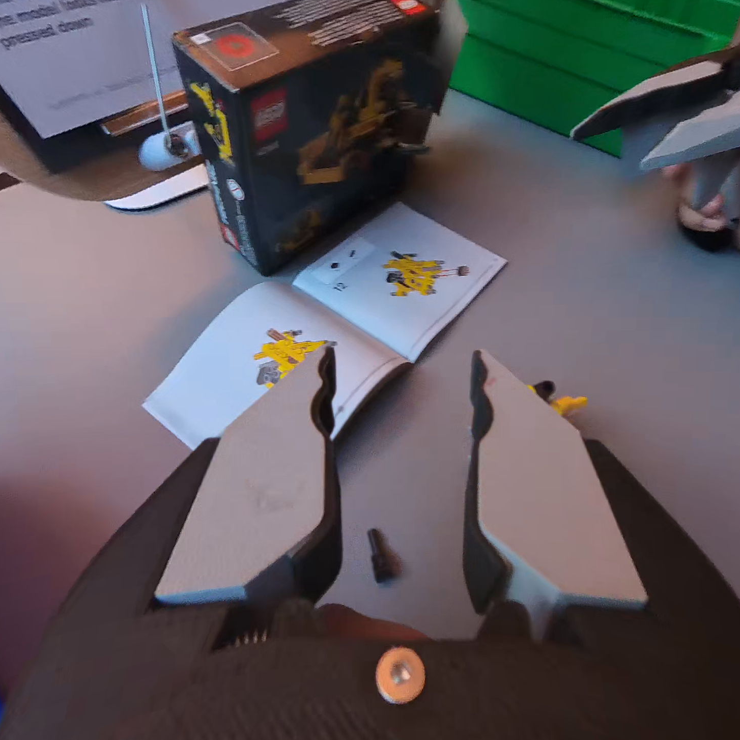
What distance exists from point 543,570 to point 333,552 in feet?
0.122

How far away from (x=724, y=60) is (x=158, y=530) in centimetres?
39.2

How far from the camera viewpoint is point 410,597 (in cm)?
18.2

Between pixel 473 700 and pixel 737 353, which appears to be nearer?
pixel 473 700

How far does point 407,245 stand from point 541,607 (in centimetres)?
28.0

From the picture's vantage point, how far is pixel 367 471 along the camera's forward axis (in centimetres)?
21.5

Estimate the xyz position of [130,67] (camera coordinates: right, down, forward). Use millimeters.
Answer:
(-124, -157, 235)

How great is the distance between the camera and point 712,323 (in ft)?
0.891

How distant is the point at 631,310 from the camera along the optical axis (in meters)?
0.278

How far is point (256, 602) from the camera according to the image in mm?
63

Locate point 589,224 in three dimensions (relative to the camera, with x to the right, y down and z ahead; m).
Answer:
(0.181, -0.119, 0.328)

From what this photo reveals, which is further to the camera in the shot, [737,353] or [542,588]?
[737,353]

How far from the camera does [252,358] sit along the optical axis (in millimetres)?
230

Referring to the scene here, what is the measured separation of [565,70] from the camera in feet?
1.181

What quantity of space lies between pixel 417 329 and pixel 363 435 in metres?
0.079

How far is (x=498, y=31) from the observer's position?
37.4 centimetres

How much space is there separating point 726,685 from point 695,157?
0.266m

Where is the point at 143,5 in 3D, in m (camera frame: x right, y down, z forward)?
(-0.116, -0.188, 0.234)

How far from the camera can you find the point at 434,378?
0.247 m

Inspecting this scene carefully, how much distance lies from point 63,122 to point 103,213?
0.109 m
